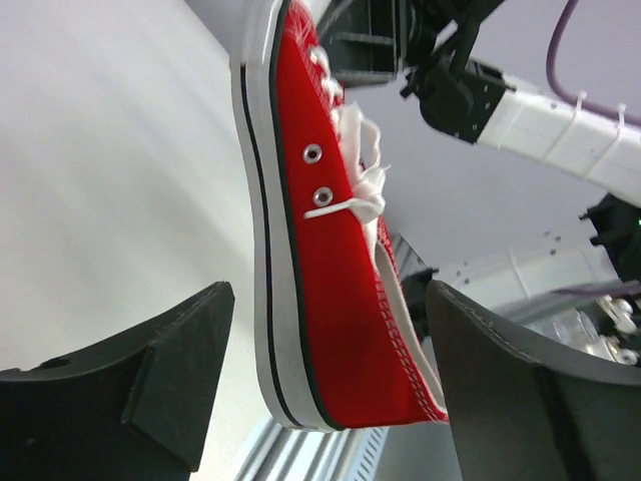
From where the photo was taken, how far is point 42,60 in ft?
1.50

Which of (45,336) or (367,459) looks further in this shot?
(367,459)

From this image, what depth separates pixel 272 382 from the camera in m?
0.17

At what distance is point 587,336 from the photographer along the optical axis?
33.84 inches

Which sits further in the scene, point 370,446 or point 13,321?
point 370,446

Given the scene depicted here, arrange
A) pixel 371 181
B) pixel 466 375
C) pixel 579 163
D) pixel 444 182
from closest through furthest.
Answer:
pixel 466 375
pixel 371 181
pixel 579 163
pixel 444 182

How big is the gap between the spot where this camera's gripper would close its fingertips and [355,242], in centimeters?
2.7

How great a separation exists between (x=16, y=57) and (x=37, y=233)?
22.7 centimetres

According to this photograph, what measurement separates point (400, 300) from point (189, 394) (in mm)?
108

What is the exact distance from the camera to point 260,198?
0.596ft

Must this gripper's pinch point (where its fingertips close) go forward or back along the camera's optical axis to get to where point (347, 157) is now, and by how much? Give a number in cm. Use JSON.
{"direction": "forward", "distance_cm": 3.4}

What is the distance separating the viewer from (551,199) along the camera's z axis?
0.71 m

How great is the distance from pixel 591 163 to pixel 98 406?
1.406 feet

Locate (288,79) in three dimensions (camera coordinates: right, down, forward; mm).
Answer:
(-17, -74, 180)

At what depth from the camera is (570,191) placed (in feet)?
2.28

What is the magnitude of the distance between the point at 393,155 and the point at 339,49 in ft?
1.88

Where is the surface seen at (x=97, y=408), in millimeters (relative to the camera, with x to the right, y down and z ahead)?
(-38, 28, 65)

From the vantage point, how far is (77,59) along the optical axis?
493 millimetres

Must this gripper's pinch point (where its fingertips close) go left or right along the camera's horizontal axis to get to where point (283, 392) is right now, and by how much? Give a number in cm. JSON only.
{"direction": "left", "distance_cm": 1.9}

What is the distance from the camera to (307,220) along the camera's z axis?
0.17m

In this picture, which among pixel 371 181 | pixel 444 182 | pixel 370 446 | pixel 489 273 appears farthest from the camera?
pixel 444 182

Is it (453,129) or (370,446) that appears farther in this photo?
(370,446)

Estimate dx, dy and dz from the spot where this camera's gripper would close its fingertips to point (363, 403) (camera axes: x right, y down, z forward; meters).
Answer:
(0.015, 0.048, 0.012)

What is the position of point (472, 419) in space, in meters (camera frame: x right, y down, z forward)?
(0.038, 0.047, 0.102)

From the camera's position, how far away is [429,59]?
1.136 ft

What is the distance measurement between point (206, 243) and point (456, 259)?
0.56 m

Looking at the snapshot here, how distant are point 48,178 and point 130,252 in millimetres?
107
